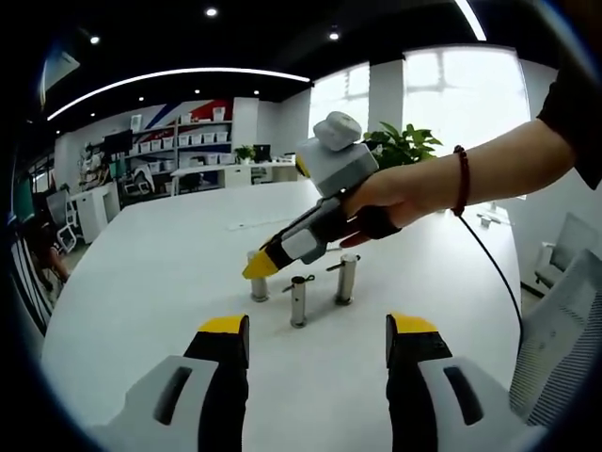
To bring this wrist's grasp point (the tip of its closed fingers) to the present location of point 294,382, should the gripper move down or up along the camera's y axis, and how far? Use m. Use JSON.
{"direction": "down", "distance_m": 0.079}

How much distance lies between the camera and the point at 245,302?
0.774ft

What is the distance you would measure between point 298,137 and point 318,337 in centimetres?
516.0

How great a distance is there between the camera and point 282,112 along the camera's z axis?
5.22 metres

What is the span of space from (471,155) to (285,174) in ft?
12.30

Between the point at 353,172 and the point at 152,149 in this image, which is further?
the point at 152,149

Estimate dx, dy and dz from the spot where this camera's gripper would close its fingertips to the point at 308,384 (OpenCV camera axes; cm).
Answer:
(-0.7, 8.0, 2.3)

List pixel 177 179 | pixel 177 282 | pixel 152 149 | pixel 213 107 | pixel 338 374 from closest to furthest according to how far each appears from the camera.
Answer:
pixel 338 374 → pixel 177 282 → pixel 177 179 → pixel 152 149 → pixel 213 107

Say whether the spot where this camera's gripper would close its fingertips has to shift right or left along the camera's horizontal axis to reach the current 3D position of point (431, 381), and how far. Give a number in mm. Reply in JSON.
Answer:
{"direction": "right", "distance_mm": 37}

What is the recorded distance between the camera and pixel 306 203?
0.71 metres

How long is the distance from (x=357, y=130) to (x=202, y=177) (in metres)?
4.33

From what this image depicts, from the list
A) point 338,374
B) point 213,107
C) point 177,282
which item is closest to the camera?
point 338,374

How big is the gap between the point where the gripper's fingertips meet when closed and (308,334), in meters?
0.10

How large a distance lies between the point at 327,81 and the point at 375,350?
477.4 centimetres

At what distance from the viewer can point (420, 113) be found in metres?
2.09

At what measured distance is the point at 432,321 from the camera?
8.08 inches

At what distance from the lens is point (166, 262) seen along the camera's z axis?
29.7 cm

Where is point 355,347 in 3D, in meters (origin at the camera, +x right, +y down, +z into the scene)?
(0.044, 0.123, 0.181)

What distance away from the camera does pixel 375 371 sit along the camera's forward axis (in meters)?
0.15

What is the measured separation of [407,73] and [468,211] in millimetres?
2570

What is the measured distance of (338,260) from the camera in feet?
1.16

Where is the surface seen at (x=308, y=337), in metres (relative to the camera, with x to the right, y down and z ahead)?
(-0.004, 0.116, 0.193)

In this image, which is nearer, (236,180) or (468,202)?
(468,202)

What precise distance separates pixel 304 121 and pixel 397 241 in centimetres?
484.3

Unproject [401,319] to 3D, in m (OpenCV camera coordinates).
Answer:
(0.048, 0.048, 0.092)

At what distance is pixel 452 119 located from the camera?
1734 mm
